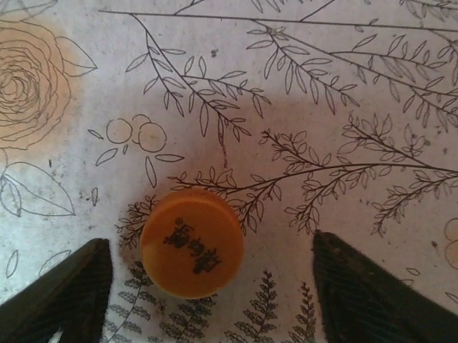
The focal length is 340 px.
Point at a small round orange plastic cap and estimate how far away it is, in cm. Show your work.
Location: (191, 236)
Edges: (192, 189), (192, 297)
Size in the image = 297 − 189 = 108 px
Real size ≈ 3.0 cm
Distance = focal length × real size ÷ size in the image = 340 × 3.0 ÷ 108 = 9.4 cm
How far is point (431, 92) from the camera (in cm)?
10.6
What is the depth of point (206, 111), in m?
0.105
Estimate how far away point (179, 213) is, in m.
0.093
